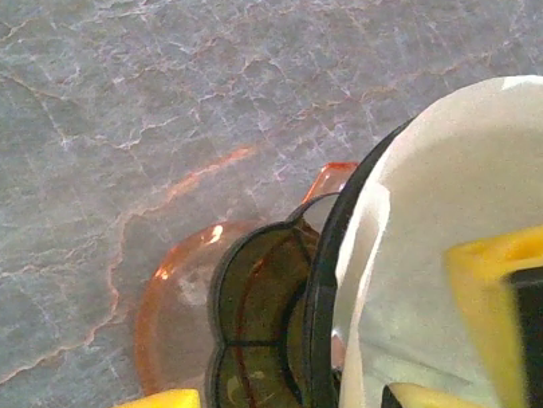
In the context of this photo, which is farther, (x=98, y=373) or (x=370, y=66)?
(x=370, y=66)

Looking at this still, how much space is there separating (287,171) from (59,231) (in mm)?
117

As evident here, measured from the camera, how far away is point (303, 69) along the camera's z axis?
299 millimetres

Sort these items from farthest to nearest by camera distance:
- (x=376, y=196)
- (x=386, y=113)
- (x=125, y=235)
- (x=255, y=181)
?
(x=386, y=113), (x=255, y=181), (x=125, y=235), (x=376, y=196)

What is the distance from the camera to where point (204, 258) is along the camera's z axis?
24.9cm

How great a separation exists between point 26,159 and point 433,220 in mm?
175

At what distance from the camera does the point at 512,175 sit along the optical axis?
0.394ft

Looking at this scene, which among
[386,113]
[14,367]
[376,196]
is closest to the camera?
[376,196]

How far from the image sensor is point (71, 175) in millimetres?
232

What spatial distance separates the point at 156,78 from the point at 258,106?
5.4 cm

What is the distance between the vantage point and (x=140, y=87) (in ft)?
0.833

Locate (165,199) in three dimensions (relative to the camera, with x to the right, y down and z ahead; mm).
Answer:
(-49, -2, 248)

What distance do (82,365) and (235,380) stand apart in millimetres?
96

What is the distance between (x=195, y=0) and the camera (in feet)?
0.911

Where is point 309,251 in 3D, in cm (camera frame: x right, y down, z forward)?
(1.2, 1.5, 16.7)

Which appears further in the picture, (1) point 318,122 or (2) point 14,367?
(1) point 318,122

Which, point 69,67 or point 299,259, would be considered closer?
point 299,259

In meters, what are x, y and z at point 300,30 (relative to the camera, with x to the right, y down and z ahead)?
(0.017, -0.099, 0.304)

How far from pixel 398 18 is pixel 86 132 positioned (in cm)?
21.4

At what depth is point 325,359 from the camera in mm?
82

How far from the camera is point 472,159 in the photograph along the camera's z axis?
115 mm

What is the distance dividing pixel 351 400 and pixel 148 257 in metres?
0.172

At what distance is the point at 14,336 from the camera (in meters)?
0.208
